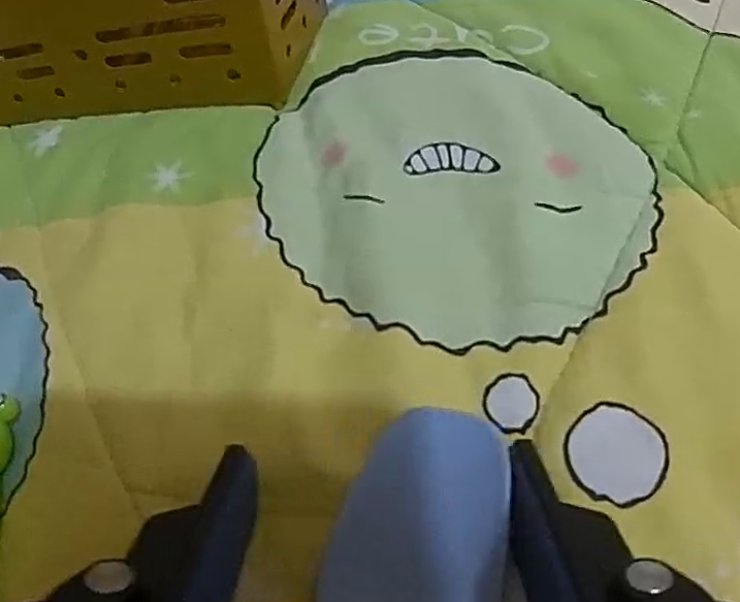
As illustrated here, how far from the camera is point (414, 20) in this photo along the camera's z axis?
0.224 metres

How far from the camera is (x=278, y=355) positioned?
0.143 metres

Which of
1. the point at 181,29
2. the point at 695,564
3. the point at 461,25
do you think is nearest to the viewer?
the point at 695,564

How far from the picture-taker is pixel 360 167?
17.5cm

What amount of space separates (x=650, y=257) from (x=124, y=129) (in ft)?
0.565

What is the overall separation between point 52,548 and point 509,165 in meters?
0.150

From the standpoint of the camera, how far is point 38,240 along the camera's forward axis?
0.176 m

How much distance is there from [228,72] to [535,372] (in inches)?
5.46

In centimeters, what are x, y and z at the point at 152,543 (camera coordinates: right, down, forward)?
(-3.3, 3.7, 8.7)

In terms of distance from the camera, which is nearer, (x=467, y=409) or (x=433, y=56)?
(x=467, y=409)

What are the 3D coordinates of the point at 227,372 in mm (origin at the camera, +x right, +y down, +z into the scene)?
(-32, 16, 142)

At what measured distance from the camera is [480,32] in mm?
213

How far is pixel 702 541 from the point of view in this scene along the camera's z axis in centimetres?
10.5

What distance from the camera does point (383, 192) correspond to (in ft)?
0.552

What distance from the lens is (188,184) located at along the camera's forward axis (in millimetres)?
180

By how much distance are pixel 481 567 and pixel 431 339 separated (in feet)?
0.176

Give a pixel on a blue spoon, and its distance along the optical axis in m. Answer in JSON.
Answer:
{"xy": [425, 563], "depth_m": 0.105}

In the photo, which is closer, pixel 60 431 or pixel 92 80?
pixel 60 431
